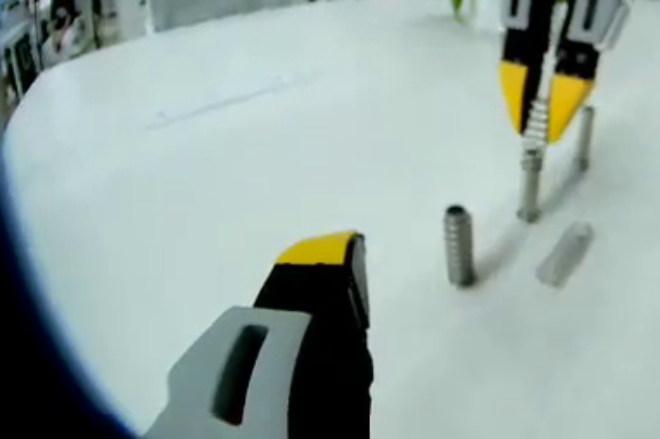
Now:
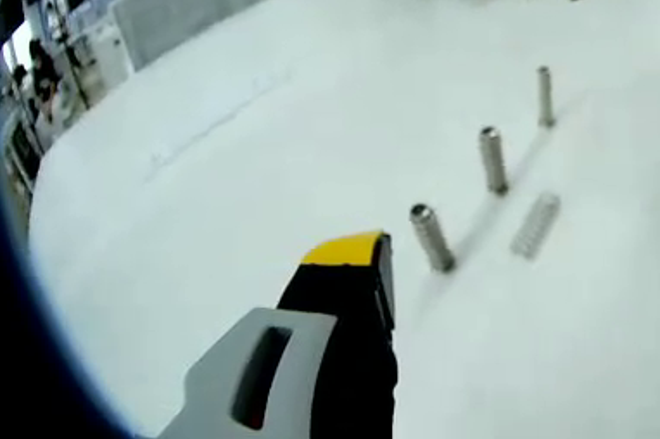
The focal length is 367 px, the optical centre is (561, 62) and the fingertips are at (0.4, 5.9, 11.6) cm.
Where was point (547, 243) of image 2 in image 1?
[576, 275]
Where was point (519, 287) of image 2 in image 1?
[544, 313]
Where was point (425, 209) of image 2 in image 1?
[462, 212]
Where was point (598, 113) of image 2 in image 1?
[635, 162]
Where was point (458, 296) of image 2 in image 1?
[479, 312]
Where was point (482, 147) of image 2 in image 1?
[527, 168]
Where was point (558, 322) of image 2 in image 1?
[584, 350]
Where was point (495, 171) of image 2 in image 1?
[529, 197]
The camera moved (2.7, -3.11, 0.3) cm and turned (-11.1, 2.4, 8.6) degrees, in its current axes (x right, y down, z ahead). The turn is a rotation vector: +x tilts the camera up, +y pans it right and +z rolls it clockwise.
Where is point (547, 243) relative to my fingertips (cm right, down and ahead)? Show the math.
Match in image 1: (576, 275)
Lens distortion: too large to triangulate
Depth by eye ≈ 22.3 cm
Right of the camera ≈ -1.0 cm
Down from the camera ≈ 12.0 cm
From the fingertips = (right, down, depth) - fingertips = (-1.0, 12.0, 22.3) - (0.4, 5.9, 11.6) = (-1.4, 6.1, 10.7) cm
If I closed now, would that point be between the fingertips? no
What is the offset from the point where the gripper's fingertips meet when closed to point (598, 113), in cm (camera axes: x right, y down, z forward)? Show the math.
Match in image 1: (635, 162)
Lens distortion: too large to triangulate
Depth by eye ≈ 35.3 cm
Right of the camera = (x - centre x) * depth / focal length = (598 - 561) * 35.3 / 367 = 3.6 cm
Down from the camera = (y - centre y) * depth / focal length = (113 - 62) * 35.3 / 367 = 4.9 cm
From the fingertips = (right, down, depth) - fingertips = (3.6, 4.9, 35.3) - (0.4, 5.9, 11.6) = (3.2, -1.0, 23.7) cm
If I closed now, would that point be between the fingertips? no
